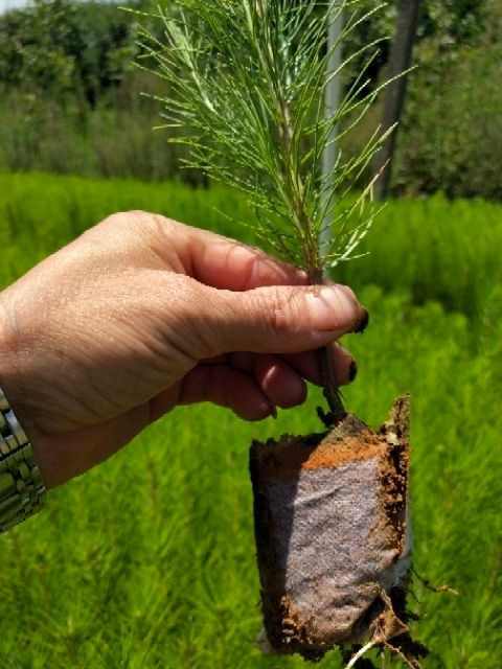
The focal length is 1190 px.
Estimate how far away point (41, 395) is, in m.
0.506
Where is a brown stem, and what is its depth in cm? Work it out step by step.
Position in the image: (328, 370)
Edges: (314, 271), (336, 424)
Apparent span = sqrt((336 - 314)**2 + (424 - 271)**2) = 155 px
Actual span ~ 6.2 cm
Depth = focal length * actual span / apparent span = 1190 * 6.2 / 155 = 47.6 cm
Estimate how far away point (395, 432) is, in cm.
45.3
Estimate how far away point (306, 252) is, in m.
0.467
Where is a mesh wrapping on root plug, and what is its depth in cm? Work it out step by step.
Position in the image: (332, 533)
Edges: (315, 659), (348, 416)
Apparent span = sqrt((348 - 315)**2 + (659 - 416)**2) = 245 px
Actual span ~ 9.2 cm
Depth = focal length * actual span / apparent span = 1190 * 9.2 / 245 = 44.7 cm
